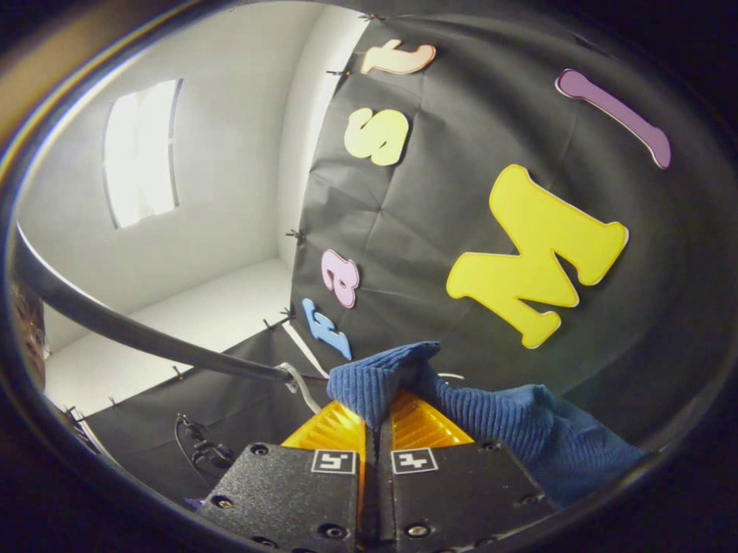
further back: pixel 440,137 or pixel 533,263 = Pixel 440,137
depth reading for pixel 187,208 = 57.2 inches
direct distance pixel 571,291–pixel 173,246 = 92.8 inches
